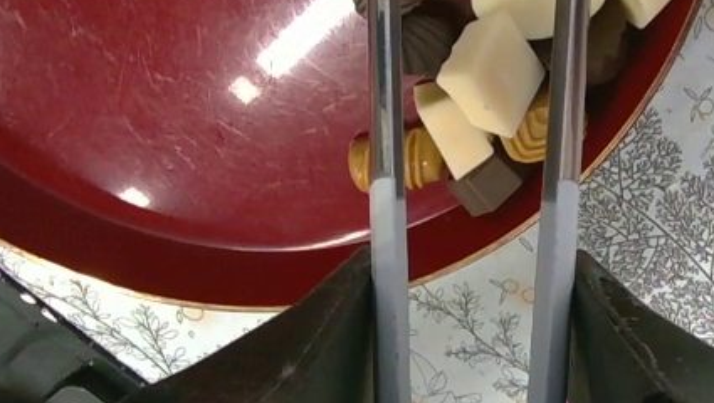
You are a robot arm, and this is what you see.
less depth (point 246,10 vs point 713,368): Point 713,368
point 644,116 depth value: 236 mm
which farther point 583,41 or point 261,298: Point 261,298
range point 125,20 to point 713,368: 223 mm
point 299,328 observed depth: 102 mm
